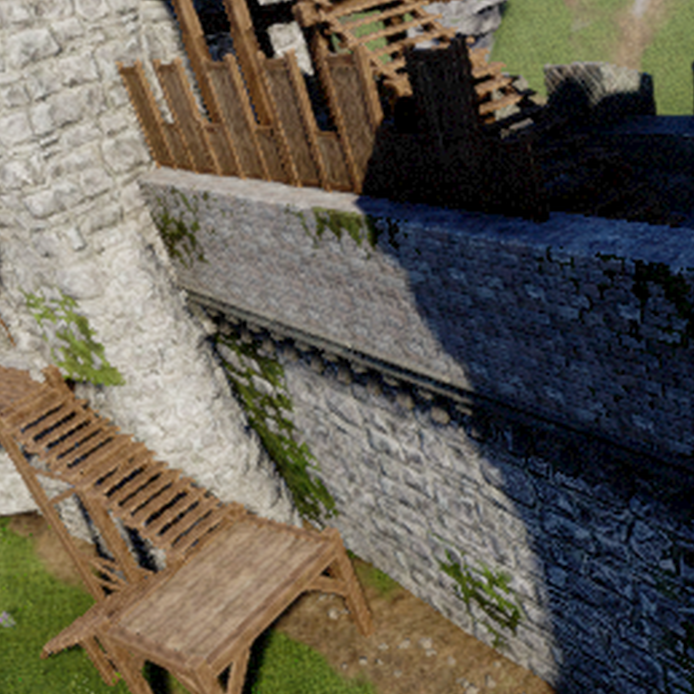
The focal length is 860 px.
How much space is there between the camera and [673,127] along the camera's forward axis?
13.1 m

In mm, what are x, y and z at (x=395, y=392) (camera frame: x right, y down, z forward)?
(979, 913, 16064)

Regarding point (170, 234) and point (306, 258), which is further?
point (170, 234)

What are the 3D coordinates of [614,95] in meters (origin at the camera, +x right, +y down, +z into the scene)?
(4.42, -4.03, 13.99)

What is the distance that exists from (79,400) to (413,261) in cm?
1198

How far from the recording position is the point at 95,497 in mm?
19656

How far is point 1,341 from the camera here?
2480cm

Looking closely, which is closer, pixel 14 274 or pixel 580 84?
pixel 580 84

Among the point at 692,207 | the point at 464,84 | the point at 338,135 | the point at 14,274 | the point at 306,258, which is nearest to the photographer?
the point at 464,84

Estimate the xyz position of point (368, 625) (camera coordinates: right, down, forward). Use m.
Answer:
(0.54, 6.41, 19.09)

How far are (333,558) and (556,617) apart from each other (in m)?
5.14

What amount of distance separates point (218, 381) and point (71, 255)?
435 cm

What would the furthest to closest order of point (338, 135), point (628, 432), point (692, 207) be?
point (338, 135)
point (692, 207)
point (628, 432)

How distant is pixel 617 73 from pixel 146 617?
13559 millimetres

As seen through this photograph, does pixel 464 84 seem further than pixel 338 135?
No

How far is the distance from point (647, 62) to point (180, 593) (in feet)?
195

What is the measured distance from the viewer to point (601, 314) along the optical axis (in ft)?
32.5

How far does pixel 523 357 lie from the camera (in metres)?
11.5

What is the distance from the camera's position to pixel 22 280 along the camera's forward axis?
816 inches

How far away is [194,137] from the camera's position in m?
18.4

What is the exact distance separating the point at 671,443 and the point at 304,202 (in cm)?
756

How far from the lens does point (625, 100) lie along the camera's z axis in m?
14.2

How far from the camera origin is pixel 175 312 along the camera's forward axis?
20432mm
